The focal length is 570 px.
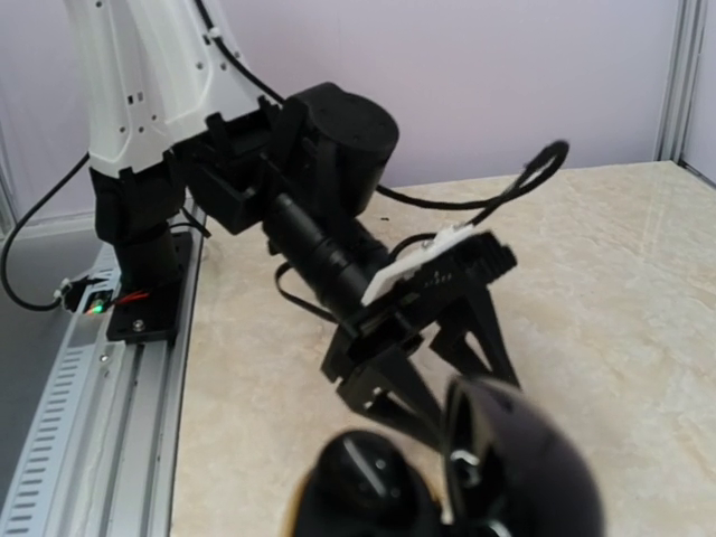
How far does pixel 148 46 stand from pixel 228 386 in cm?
27.4

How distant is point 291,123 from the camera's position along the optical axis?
0.34m

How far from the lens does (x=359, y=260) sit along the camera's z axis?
0.36m

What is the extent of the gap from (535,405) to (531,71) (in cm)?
53.9

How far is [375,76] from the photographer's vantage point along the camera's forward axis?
749 mm

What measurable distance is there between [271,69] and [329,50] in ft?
0.26

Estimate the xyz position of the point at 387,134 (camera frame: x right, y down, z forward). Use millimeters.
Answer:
(21, -79, 333)

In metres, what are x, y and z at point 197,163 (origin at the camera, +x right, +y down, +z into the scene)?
(-0.106, -0.072, 0.380)

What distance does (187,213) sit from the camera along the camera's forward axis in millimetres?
717

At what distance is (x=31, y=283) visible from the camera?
0.62 metres

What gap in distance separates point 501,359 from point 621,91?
0.66 m

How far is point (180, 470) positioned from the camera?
0.39m

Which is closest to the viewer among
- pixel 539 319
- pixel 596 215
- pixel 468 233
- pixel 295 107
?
pixel 468 233

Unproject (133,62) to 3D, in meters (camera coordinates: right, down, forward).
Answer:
(-0.183, -0.173, 0.444)

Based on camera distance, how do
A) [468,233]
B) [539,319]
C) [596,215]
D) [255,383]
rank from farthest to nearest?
[596,215] → [539,319] → [255,383] → [468,233]

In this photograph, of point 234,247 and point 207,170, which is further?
point 234,247

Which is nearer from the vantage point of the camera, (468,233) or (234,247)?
(468,233)

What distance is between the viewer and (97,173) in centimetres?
49.7

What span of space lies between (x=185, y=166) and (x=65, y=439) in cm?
23.8

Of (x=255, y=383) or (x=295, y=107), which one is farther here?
(x=255, y=383)

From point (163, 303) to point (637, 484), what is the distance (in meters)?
0.45

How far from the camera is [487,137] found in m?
0.82

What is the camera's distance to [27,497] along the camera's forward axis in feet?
1.21
